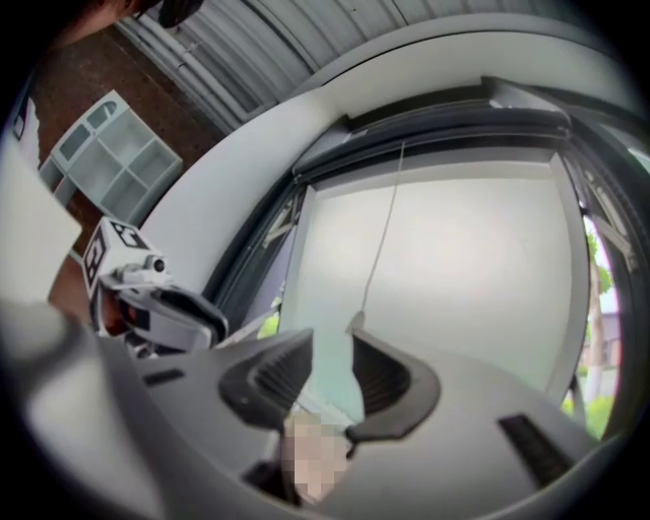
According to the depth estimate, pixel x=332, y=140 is 75.2 cm from the camera.
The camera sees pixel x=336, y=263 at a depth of 46.8 cm.
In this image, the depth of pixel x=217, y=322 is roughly 12.1 cm.
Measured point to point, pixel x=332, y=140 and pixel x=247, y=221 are 68.2 cm apart.
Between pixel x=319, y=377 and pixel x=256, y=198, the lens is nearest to pixel x=319, y=377.
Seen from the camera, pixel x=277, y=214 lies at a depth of 49.5 cm.
